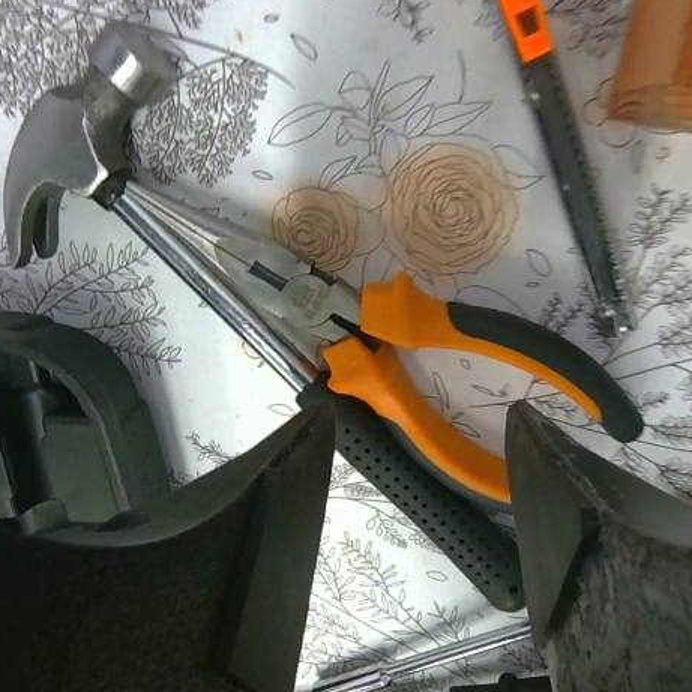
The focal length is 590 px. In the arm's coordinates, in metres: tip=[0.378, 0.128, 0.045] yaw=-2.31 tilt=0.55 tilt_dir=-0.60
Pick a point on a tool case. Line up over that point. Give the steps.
Tool case: at (47, 443)
Spot straight below the gripper: (430, 356)
Error right in the picture ≈ -0.116 m
Error up in the picture ≈ -0.022 m
Picture right, in the arm's axes = (cos(yaw), sin(yaw)) = (cos(-2.31), sin(-2.31)) = (-0.674, -0.739)
Picture up, in the arm's axes = (-sin(yaw), cos(yaw)) = (0.739, -0.674)
Move = error right × picture right + error up × picture up = -0.116 × (-0.674, -0.739) + (-0.022) × (0.739, -0.674) = (0.062, 0.101) m
Target = tip + move = (0.378, 0.128) + (0.062, 0.101) = (0.440, 0.229) m
Length of the move = √(0.062² + 0.101²) = 0.119 m
Lined up before moving (within 0.02 m)? 0.119 ≥ 0.02, so no
